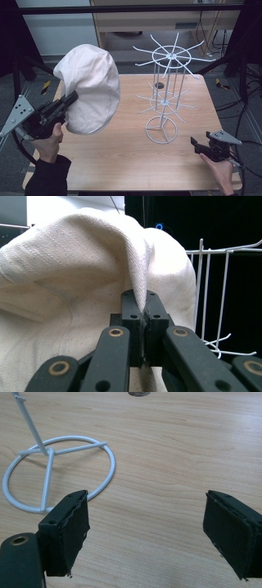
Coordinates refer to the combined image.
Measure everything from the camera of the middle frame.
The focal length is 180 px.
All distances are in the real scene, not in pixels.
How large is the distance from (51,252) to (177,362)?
9.5 centimetres

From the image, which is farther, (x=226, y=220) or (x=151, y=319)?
(x=226, y=220)

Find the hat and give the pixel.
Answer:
(69, 302)

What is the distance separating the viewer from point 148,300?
0.099 meters

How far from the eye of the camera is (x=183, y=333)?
0.243ft

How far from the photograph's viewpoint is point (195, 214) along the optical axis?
42.88 inches

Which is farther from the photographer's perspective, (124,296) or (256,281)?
(256,281)

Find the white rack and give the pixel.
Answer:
(208, 294)

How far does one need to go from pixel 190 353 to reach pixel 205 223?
1159mm

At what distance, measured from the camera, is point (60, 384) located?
0.160 feet

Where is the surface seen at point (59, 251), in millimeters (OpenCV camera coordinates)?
(-45, -27, 109)

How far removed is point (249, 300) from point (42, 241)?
43.35 inches

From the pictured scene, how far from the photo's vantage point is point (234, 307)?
1.020 metres

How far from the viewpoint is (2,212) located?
1.683 m

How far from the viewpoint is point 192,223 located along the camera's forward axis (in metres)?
1.108

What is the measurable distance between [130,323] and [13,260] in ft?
0.284

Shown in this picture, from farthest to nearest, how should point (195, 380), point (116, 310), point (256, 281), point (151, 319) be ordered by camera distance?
point (256, 281) > point (116, 310) > point (151, 319) > point (195, 380)

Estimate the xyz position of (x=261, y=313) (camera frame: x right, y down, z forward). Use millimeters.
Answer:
(664, 102, 946)

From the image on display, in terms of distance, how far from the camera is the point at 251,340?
0.980 meters
